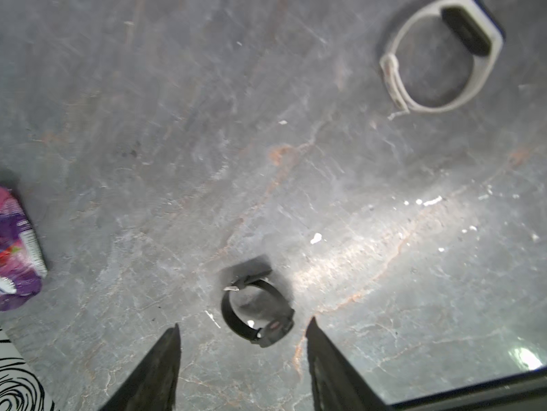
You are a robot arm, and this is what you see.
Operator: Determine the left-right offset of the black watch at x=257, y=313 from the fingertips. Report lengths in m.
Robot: 0.017 metres right
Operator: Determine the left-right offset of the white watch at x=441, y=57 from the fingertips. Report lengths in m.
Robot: 0.150 metres right
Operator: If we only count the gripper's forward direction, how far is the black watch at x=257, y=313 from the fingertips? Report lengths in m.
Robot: ~0.112 metres
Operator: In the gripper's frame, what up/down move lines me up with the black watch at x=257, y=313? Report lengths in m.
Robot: 0.121 metres down
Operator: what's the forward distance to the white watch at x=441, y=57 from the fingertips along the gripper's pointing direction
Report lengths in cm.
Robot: ~13.8 centimetres
